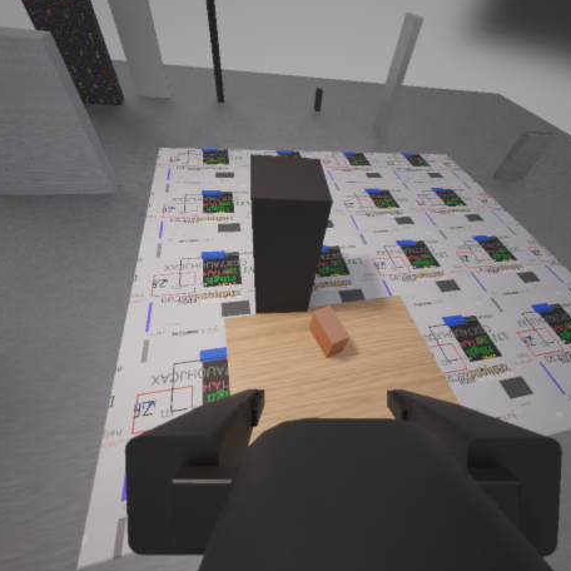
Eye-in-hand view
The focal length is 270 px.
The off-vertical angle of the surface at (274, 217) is 0 degrees.
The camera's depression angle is 50 degrees.
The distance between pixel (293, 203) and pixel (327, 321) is 202 millimetres.
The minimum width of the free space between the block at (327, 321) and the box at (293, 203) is 32 millimetres.
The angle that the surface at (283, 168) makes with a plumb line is 90 degrees.
